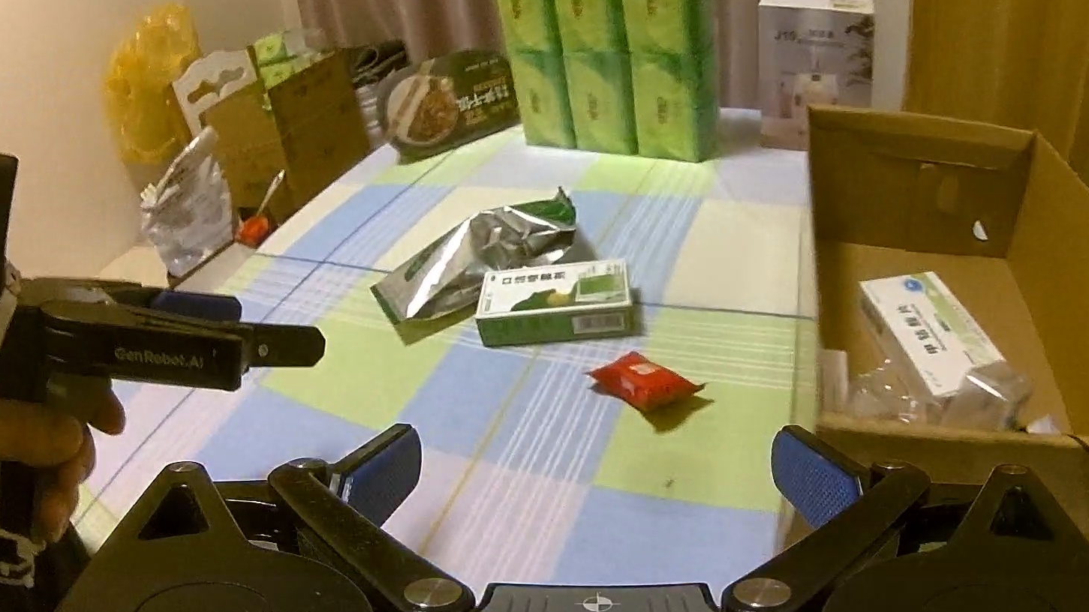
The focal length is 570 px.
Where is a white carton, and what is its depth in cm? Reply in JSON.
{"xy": [816, 39], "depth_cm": 53.5}
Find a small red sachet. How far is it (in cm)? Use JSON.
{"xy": [633, 378], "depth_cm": 33.9}
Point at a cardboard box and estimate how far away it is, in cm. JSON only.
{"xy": [979, 205], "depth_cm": 39.4}
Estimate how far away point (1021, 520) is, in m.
0.066
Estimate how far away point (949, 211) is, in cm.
40.7
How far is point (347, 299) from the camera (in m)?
0.483
